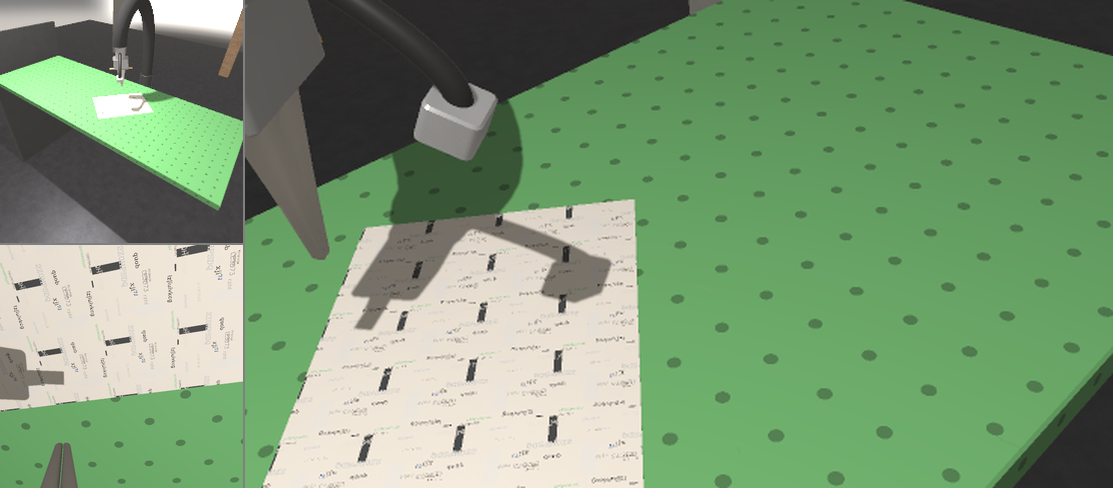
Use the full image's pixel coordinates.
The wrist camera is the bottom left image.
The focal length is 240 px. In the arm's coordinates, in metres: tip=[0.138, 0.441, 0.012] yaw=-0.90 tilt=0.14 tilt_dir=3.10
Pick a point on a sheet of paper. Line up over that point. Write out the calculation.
Sheet of paper: at (90, 304)
Where the gripper would land: (75, 376)
Gap right in the image ≈ 0.011 m
Gap up in the image ≈ 0.063 m
Image right, in the arm's axes = (cos(yaw), sin(yaw)) = (cos(-0.90), sin(-0.90)) = (0.622, -0.783)
Image up, in the arm's axes = (-sin(yaw), cos(yaw)) = (0.783, 0.622)
Move = gap right × image right + gap up × image up = 0.011 × (0.622, -0.783) + 0.063 × (0.783, 0.622) = (0.056, 0.031) m
Goal = tip + move = (0.138, 0.441) + (0.056, 0.031) = (0.194, 0.472) m
Length of the move = √(0.056² + 0.031²) = 0.064 m
Lined up before moving (within 0.02 m)? 0.064 ≥ 0.02, so no
